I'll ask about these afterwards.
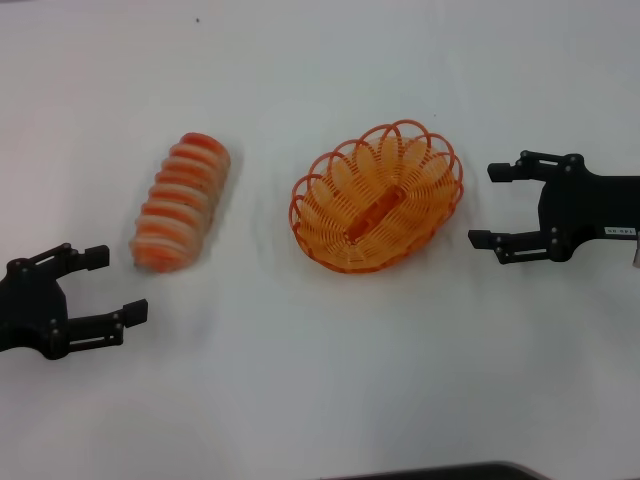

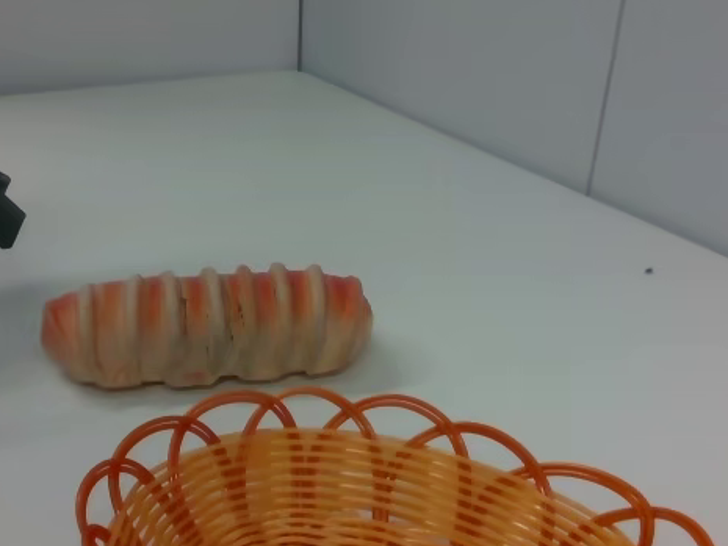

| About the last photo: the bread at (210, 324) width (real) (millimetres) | 50 |
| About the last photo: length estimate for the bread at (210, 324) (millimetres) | 147 |
